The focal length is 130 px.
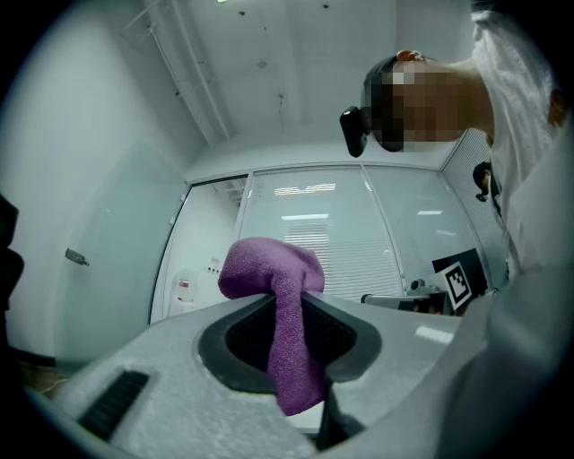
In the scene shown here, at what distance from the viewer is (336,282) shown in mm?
860

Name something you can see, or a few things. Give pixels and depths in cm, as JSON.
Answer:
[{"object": "cloth", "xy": [289, 309], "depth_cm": 9.5}]

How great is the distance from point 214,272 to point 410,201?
3.258m

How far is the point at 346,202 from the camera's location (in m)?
1.165

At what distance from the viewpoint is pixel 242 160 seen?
1629 millimetres

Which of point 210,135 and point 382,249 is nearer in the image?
point 382,249

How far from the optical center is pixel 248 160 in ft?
5.273

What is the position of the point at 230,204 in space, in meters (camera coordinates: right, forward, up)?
(-1.446, 3.284, 0.578)

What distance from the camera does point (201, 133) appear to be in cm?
186.9

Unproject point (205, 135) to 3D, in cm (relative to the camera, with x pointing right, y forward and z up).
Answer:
(-134.8, 180.4, 153.3)

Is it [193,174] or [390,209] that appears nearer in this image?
[390,209]

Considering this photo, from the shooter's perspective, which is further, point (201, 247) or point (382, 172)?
point (201, 247)

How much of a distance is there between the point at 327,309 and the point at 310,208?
44.98 inches

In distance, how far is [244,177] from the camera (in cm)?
153.6

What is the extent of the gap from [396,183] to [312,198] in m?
0.980

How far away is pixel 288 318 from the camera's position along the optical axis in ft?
0.310

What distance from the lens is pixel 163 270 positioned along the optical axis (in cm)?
135.8

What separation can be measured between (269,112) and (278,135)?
0.485 m
